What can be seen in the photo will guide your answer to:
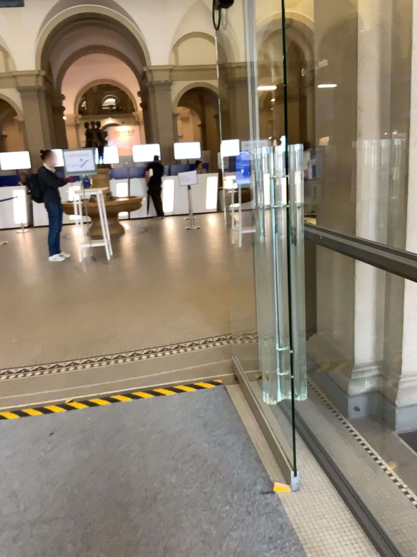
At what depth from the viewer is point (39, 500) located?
2188 mm

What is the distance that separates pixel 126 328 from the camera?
14.4ft

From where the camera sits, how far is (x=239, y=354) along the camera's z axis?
3695mm

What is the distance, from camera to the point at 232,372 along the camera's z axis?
11.1 ft

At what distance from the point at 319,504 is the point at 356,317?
105 cm

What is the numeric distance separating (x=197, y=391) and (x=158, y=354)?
2.46 ft

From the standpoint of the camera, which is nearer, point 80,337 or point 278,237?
point 278,237

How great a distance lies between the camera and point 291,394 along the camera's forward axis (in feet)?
7.35

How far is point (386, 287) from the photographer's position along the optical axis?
264cm

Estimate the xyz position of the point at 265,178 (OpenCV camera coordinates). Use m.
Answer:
(0.23, -0.41, 1.96)

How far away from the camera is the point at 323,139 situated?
281cm

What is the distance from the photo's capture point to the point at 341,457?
2361 millimetres

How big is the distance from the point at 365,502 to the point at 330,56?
2.31m

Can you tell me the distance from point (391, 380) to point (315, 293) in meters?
0.80

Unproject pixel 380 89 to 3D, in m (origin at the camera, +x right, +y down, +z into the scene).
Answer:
(0.88, -0.97, 2.41)

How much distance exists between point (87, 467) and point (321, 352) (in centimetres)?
162

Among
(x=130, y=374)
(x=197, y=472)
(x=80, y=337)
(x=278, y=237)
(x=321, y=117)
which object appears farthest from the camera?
(x=80, y=337)

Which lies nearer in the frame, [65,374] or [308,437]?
[308,437]

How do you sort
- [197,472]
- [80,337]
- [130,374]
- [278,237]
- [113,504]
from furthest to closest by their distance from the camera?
[80,337] > [130,374] > [197,472] > [113,504] > [278,237]

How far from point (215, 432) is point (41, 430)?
1.05 m

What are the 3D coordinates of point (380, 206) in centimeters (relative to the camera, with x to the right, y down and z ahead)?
(93, -38, 255)

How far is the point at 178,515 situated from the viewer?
2027mm

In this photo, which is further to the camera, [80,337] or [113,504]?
[80,337]
